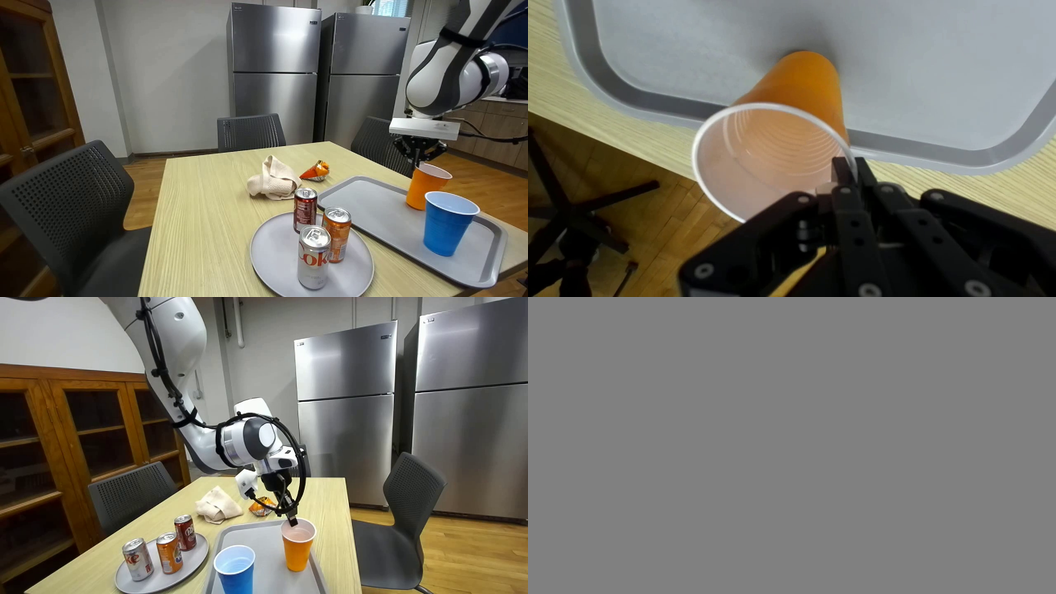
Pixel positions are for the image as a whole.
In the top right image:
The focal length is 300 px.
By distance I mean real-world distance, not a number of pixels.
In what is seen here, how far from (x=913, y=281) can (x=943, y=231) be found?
0.065ft

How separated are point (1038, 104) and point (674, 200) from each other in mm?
1367

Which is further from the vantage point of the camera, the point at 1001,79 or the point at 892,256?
the point at 1001,79

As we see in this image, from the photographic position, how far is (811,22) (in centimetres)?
23.1

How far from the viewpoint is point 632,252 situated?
1.595 m

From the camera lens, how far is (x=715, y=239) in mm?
1502

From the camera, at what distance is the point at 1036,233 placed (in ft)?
0.314

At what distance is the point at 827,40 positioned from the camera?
238 millimetres

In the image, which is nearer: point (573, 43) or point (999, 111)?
point (573, 43)

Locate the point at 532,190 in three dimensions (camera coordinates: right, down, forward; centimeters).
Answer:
(-117.2, 20.1, 134.6)

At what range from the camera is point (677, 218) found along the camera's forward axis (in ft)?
4.695

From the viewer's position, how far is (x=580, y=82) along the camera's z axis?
0.881 feet

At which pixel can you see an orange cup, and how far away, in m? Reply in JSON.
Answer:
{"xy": [812, 78], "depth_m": 0.179}

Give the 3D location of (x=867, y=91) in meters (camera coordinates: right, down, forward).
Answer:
(0.063, -0.046, 0.262)

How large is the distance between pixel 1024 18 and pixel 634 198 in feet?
4.888

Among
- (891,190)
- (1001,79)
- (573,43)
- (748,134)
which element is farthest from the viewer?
(1001,79)

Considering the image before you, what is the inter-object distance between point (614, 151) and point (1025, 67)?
4.390 feet

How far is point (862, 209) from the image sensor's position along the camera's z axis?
107 mm
